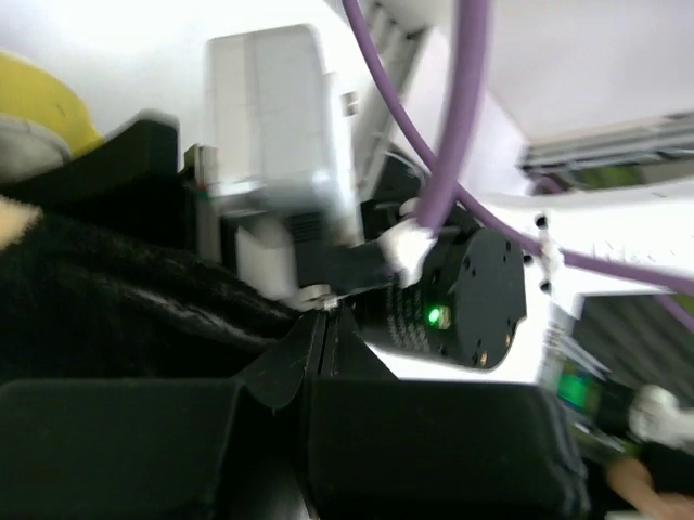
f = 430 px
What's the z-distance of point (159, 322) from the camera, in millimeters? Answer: 119mm.
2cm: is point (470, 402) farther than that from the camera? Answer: Yep.
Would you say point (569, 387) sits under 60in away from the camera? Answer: Yep.
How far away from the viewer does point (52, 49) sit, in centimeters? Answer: 31.5cm.
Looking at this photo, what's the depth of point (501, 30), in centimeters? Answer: 53.4cm.
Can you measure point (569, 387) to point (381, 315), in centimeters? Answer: 83.7cm.
